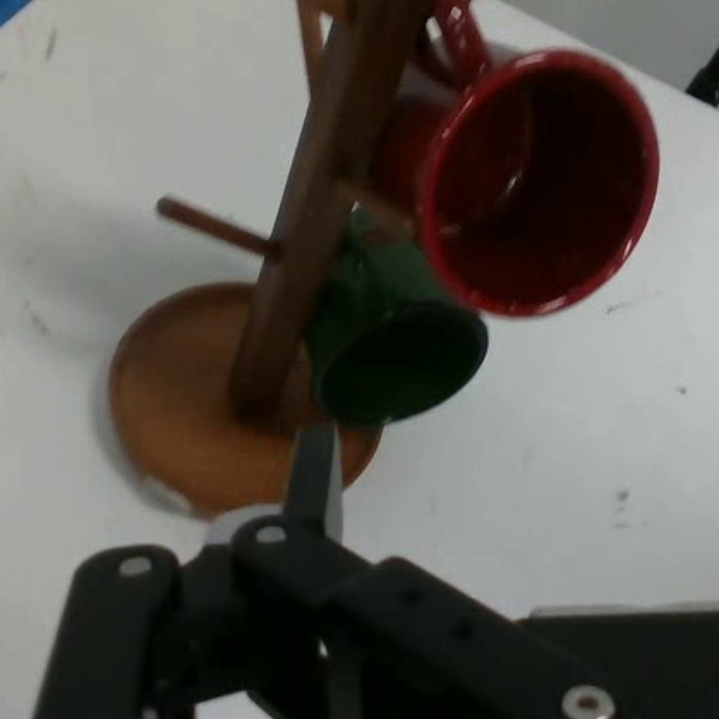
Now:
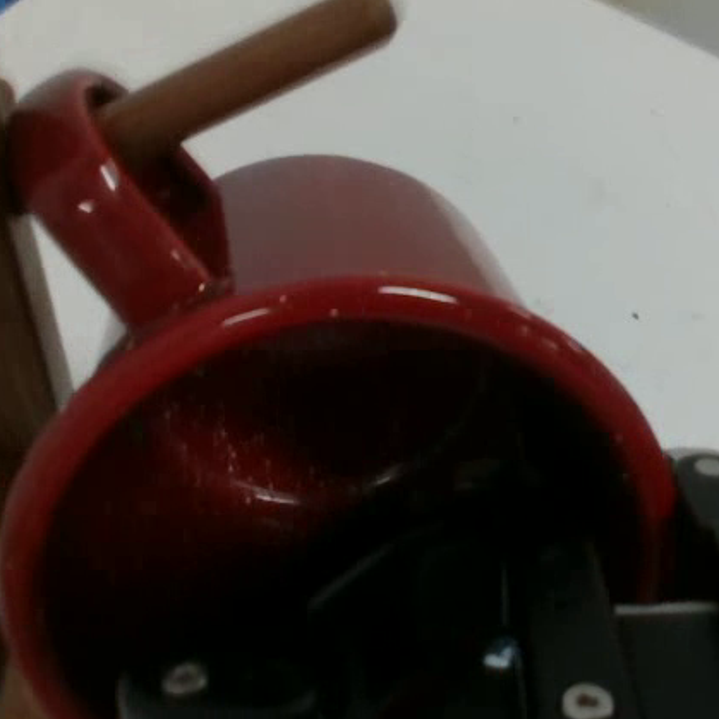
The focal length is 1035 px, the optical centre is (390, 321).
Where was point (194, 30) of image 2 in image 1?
[212, 14]
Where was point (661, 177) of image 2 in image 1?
hidden
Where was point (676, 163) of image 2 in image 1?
hidden
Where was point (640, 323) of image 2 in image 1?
hidden
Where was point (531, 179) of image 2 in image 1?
hidden
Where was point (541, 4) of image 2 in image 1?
hidden
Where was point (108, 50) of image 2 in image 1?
[156, 26]
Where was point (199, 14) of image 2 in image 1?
[213, 3]
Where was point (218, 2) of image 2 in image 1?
out of view
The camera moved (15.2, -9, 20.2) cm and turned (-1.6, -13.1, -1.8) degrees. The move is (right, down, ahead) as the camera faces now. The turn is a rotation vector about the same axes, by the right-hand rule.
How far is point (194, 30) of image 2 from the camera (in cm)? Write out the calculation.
Match in image 1: (212, 14)
Lens distortion: small
With the camera's turn undone = (212, 14) rotated by (1.6, 13.1, 1.8) degrees = (460, -16)
Disparity in x = 460 − 194 = 266 px
Pixels from centre = 460 − 390 = 70 px
Depth = (focal length × move right − pixels from centre × move ahead) / disparity = (1035 × 15.2 − 70 × 20.2) / 266 = (15732 − 1414) / 266 = 14318 / 266 = 53.8 cm
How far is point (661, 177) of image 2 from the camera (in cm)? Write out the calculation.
Match in image 1: hidden, so can't triangulate
Depth by eye ≈ 52.2 cm
